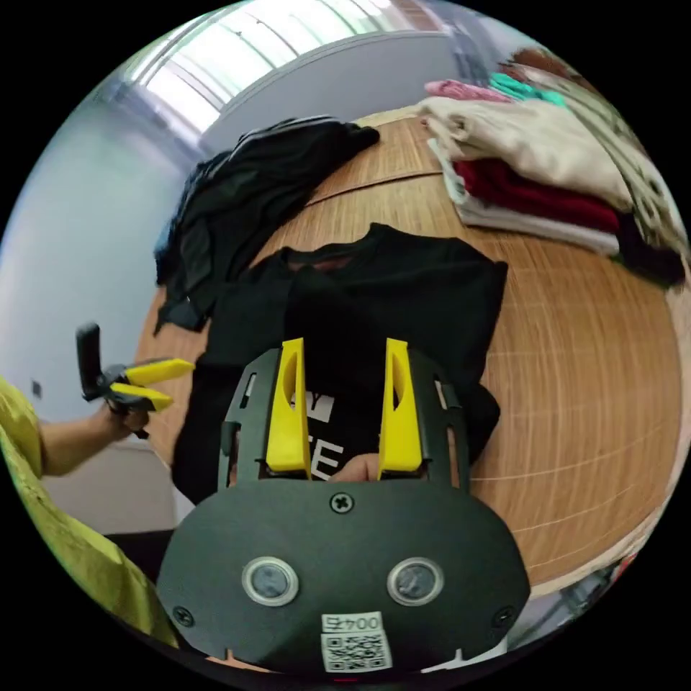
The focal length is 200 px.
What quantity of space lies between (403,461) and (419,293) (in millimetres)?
175

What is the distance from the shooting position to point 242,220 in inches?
14.51

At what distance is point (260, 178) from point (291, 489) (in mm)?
539

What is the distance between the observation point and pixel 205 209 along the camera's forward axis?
367 millimetres

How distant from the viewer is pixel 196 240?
0.408 meters

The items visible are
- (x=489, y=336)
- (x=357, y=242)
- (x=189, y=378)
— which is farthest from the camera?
(x=189, y=378)

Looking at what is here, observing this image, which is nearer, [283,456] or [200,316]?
[283,456]

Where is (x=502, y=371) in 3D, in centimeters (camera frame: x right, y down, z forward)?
(15.0, 2.1, 15.8)

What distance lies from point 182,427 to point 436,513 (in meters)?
0.488

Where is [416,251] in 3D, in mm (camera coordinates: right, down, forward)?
(86, -121, 220)

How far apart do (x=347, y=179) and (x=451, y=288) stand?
1.209ft

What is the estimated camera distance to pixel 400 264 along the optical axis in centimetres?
22.4

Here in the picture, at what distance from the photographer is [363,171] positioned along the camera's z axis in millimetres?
334

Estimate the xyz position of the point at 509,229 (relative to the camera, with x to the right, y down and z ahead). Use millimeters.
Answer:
(212, -157, 179)

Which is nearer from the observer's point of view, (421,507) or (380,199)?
(421,507)

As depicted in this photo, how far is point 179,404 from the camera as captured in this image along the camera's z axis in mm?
371

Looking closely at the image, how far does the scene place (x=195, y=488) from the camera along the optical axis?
268 mm

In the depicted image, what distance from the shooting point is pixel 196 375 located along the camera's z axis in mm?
342

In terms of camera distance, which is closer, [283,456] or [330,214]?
[283,456]

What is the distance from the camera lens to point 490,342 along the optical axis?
0.169 m

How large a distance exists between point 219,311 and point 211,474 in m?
0.308

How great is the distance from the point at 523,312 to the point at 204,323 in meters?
0.570

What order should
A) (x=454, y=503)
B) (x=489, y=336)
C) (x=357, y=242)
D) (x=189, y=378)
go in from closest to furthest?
(x=454, y=503) < (x=489, y=336) < (x=357, y=242) < (x=189, y=378)
